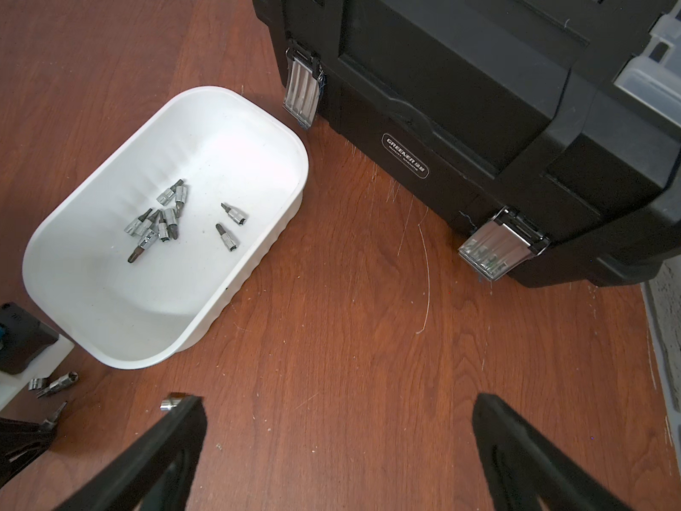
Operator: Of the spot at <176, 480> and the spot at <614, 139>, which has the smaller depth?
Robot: the spot at <176, 480>
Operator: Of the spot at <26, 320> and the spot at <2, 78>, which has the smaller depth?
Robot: the spot at <26, 320>
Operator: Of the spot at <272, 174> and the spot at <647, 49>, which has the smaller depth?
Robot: the spot at <647, 49>
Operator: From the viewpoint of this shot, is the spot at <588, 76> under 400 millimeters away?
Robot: yep
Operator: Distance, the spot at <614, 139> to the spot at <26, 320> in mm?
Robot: 387 millimeters
